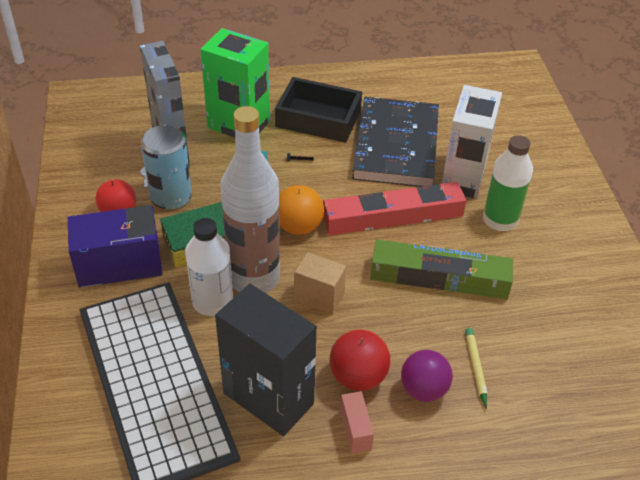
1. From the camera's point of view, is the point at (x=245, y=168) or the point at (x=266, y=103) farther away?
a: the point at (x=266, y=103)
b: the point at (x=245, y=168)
a
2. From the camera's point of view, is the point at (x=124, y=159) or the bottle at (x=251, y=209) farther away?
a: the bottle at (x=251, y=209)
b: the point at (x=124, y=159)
b
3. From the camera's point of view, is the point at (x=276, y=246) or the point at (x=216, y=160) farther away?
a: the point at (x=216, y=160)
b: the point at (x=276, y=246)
a
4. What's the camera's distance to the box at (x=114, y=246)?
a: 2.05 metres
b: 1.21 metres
b
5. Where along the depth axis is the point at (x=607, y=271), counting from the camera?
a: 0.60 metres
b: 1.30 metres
b
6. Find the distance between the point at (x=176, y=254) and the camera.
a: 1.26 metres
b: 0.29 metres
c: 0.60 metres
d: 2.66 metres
a
